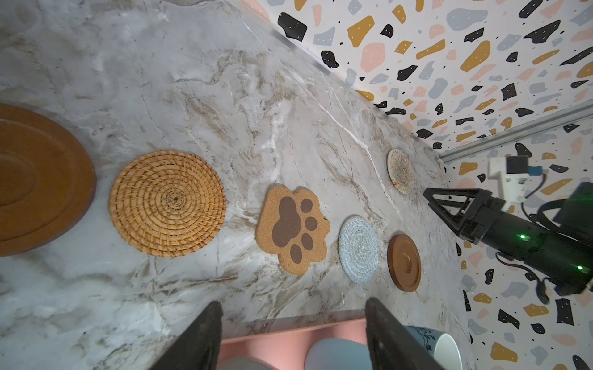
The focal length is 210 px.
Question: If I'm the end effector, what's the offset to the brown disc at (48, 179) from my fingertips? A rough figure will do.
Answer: Left by 0.20 m; up by 0.02 m; forward by 0.10 m.

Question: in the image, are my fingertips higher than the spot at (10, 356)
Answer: Yes.

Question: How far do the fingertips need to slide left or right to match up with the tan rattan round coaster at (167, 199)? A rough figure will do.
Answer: Left by 0.13 m.

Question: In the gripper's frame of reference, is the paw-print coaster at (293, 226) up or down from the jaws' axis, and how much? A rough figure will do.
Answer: Down by 0.08 m.

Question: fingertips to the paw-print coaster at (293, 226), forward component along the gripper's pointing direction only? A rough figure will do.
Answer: Roughly 0.18 m.

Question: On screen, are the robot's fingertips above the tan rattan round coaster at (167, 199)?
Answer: No.

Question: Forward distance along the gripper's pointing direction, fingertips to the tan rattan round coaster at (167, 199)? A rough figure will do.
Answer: Roughly 0.13 m.

